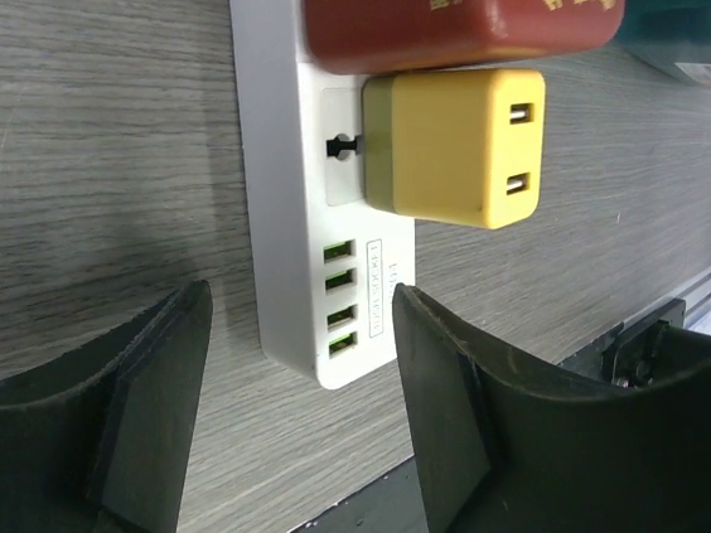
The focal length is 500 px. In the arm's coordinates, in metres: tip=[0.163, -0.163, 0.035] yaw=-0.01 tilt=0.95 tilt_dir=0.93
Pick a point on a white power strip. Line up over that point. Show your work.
White power strip: pixel (323, 306)
Going straight down, the gripper lands at: (295, 292)
Gap right in the image ≈ 0.007 m
Gap up in the image ≈ -0.004 m
Image right, in the arm's axes = (cos(yaw), sin(yaw)) = (cos(-0.01), sin(-0.01)) = (1.000, -0.010)
Image up, in the arm's axes = (-sin(yaw), cos(yaw)) = (0.010, 1.000)
Move = gap right × image right + gap up × image up = 0.007 × (1.000, -0.010) + (-0.004) × (0.010, 1.000) = (0.007, -0.004) m
New position = tip + move = (0.163, -0.163) + (0.007, -0.004) = (0.170, -0.167) m
Distance to move = √(0.007² + (-0.004)²) = 0.008 m
Already lined up (within 0.02 m)? 0.008 < 0.02, so yes
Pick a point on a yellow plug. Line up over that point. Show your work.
Yellow plug: pixel (451, 136)
Going straight down, the gripper lands at: (295, 292)
Gap right in the image ≈ 0.020 m
Gap up in the image ≈ 0.046 m
Image right, in the arm's axes = (cos(yaw), sin(yaw)) = (cos(-0.01), sin(-0.01)) = (1.000, -0.010)
Image up, in the arm's axes = (-sin(yaw), cos(yaw)) = (0.010, 1.000)
Move = gap right × image right + gap up × image up = 0.020 × (1.000, -0.010) + 0.046 × (0.010, 1.000) = (0.020, 0.046) m
New position = tip + move = (0.163, -0.163) + (0.020, 0.046) = (0.183, -0.117) m
Distance to move = √(0.020² + 0.046²) = 0.050 m
Already lined up (within 0.02 m)? 0.050 ≥ 0.02, so no
